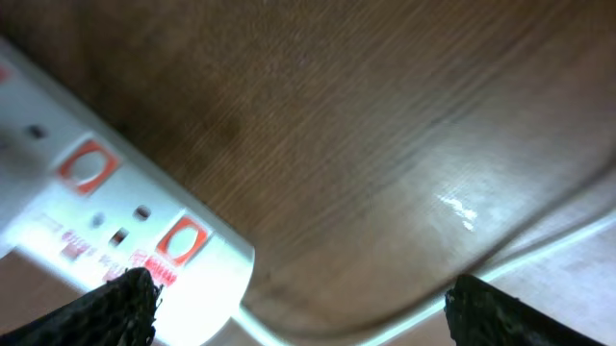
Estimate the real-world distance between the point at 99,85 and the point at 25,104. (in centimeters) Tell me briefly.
Looks like 3.1 cm.
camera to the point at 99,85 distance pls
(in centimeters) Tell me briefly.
It's about 15.3 cm away.
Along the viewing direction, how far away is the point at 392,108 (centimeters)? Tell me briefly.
The depth is 17.1 cm.
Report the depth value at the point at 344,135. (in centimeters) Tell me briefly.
It's roughly 17.3 cm from the lens.
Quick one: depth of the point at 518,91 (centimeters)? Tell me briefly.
The point at 518,91 sits about 17.6 cm away.
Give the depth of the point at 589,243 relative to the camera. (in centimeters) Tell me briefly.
I'd say 21.0 cm.
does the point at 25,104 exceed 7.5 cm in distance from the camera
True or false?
true
